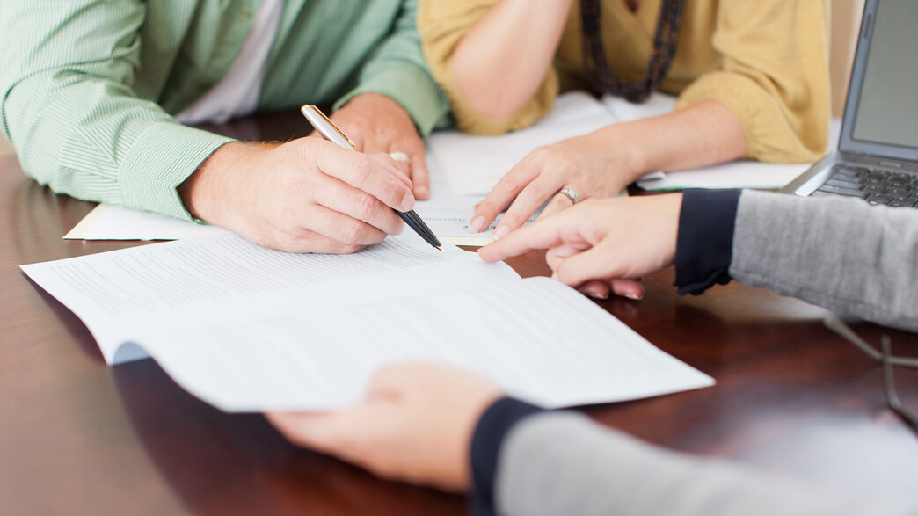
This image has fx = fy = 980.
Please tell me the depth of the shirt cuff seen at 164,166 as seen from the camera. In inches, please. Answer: About 29.3in
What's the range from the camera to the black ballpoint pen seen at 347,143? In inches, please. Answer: About 27.7in
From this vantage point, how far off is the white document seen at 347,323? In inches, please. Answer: About 21.0in
